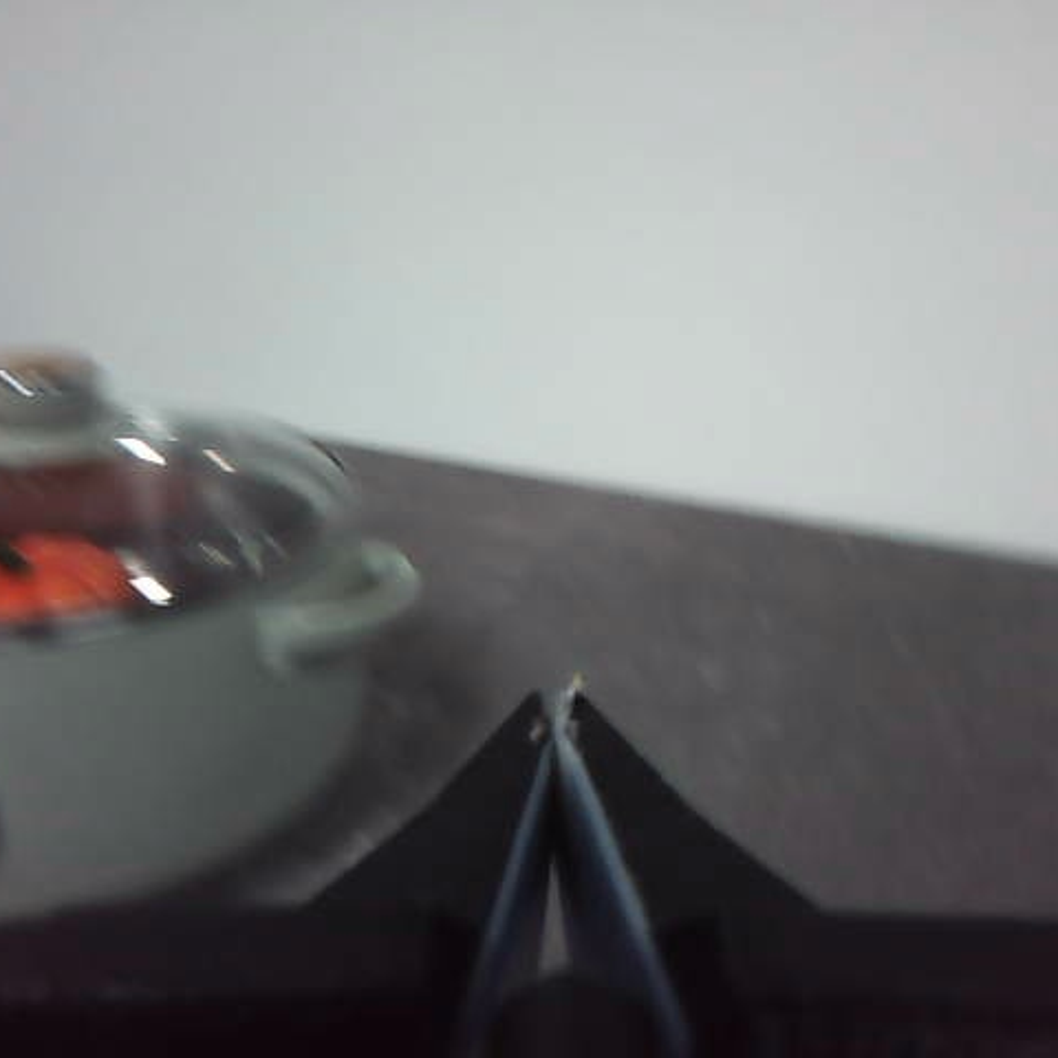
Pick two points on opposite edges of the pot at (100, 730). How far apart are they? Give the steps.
True span ≈ 19.6 cm
Edges: (126, 400), (126, 898)
Span in the image = 898 − 400 = 498 px
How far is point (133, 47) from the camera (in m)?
0.853
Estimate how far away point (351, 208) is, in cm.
84.9
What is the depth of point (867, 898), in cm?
41.2
